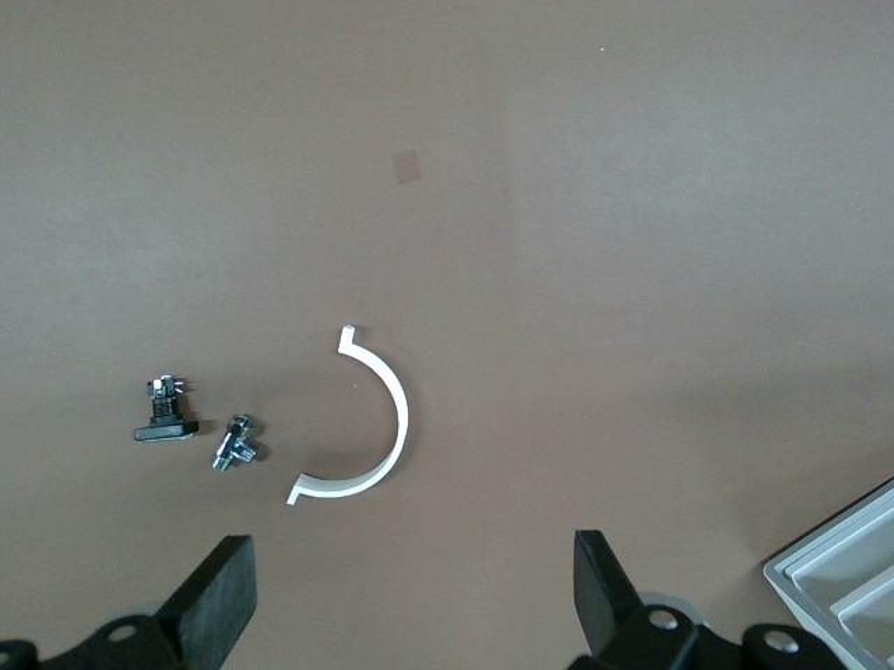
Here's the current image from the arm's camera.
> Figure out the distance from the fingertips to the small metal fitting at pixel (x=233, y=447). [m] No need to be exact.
0.44 meters
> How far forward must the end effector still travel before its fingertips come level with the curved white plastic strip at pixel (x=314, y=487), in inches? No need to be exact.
15 inches
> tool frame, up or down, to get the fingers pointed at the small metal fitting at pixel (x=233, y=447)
Down
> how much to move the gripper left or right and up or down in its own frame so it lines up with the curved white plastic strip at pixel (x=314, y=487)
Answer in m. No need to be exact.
Left by 0.13 meters / down by 0.12 meters
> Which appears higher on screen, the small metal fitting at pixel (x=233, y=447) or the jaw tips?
The small metal fitting at pixel (x=233, y=447)
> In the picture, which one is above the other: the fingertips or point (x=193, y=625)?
The fingertips
